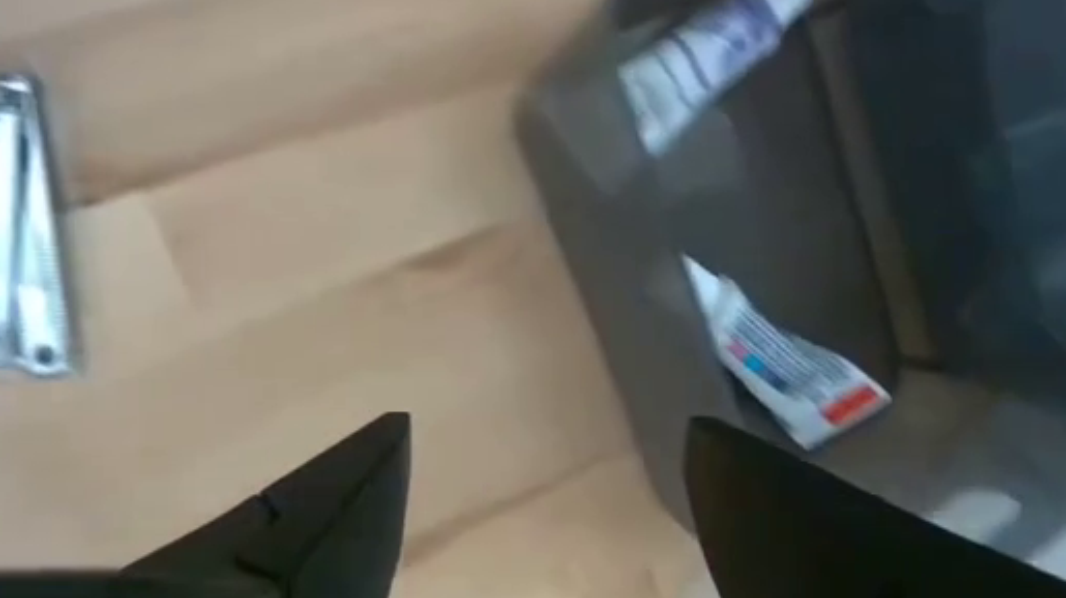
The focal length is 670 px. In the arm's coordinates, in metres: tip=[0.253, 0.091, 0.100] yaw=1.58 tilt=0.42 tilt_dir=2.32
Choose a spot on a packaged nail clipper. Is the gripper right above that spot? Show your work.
Packaged nail clipper: pixel (11, 226)
Going straight down, the gripper lands at: (417, 354)
Gap right in the picture: about -0.112 m
Gap up in the picture: about 0.040 m
Picture right, in the arm's axes = (cos(yaw), sin(yaw)) = (cos(1.58), sin(1.58)) = (-0.009, 1.000)
Picture up, in the arm's axes = (-sin(yaw), cos(yaw)) = (-1.000, -0.009)
Move = gap right * picture right + gap up * picture up = -0.112 * (-0.009, 1.000) + 0.040 * (-1.000, -0.009) = (-0.039, -0.112) m
Target = tip + move = (0.253, 0.091) + (-0.039, -0.112) = (0.214, -0.021) m
Length of the move = sqrt((-0.039)^2 + (-0.112)^2) = 0.119 m
Lined up (within 0.02 m)? 0.119 >= 0.02, so no
